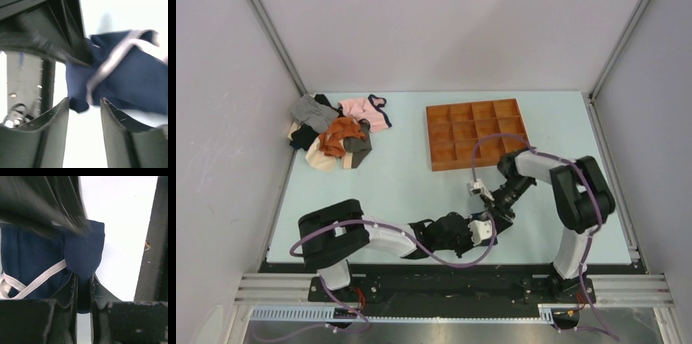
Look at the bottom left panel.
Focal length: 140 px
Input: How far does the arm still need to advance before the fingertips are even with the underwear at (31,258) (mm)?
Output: 20 mm
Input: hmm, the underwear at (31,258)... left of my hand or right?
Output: left
